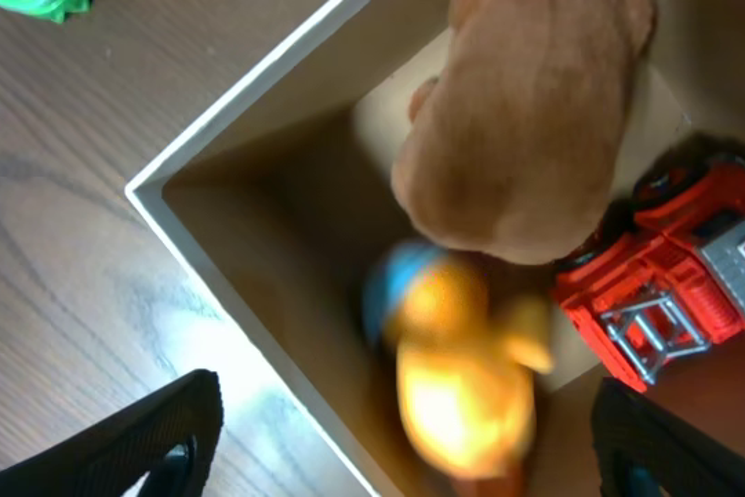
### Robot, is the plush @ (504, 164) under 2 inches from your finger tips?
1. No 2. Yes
1. No

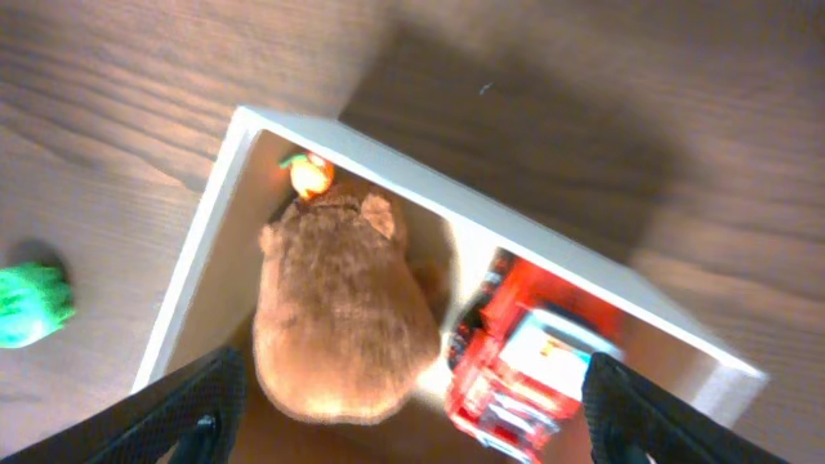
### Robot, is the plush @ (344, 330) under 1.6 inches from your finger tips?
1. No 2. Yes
1. No

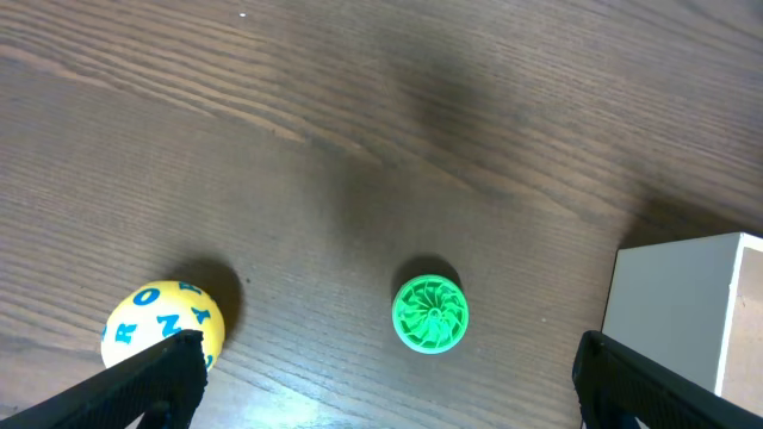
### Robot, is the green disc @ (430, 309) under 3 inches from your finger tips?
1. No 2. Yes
1. No

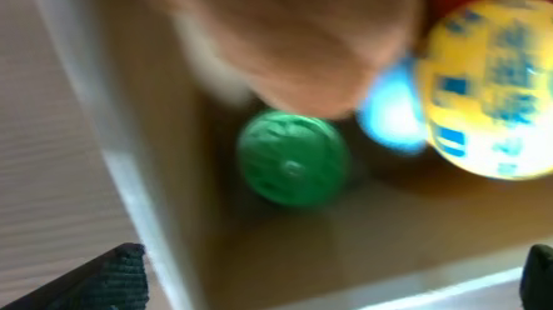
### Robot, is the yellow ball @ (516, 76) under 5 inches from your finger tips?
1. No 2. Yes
2. Yes

